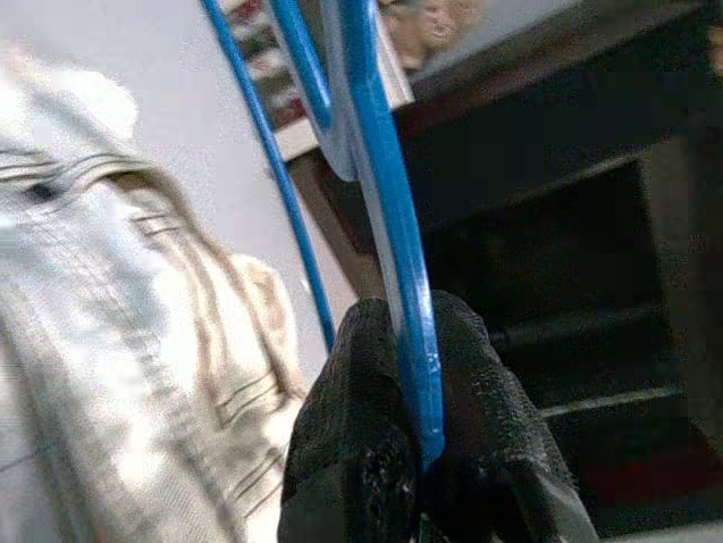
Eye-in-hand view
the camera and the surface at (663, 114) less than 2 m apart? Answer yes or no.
yes
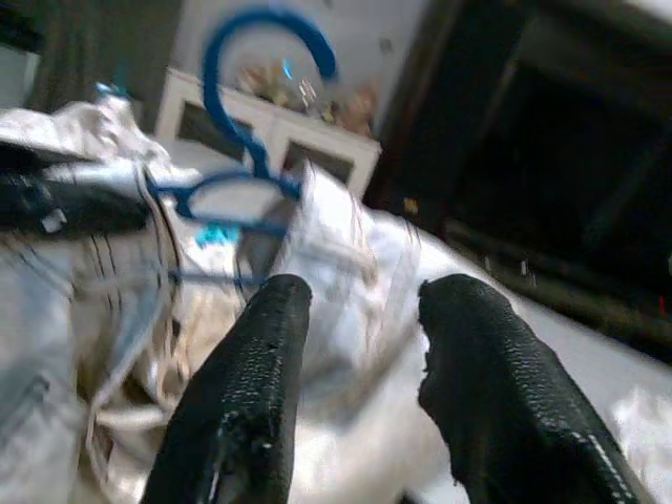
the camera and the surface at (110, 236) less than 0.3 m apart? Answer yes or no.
yes
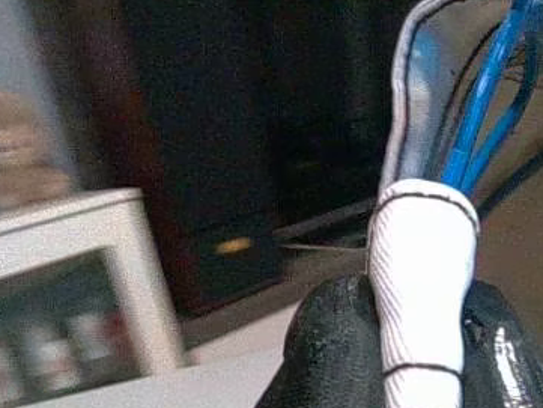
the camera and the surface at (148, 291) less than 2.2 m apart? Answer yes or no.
yes
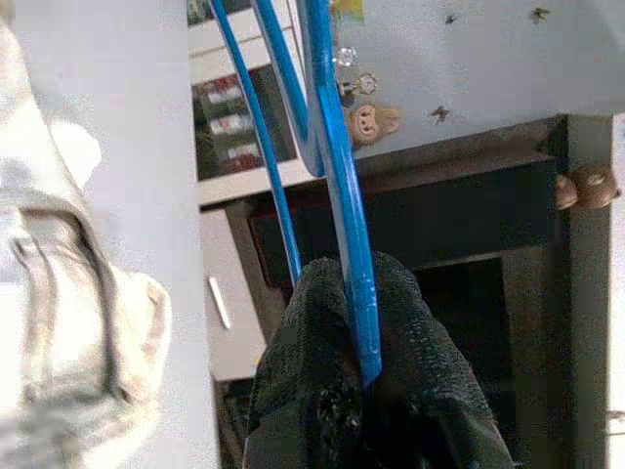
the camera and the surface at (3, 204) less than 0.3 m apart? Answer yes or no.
yes
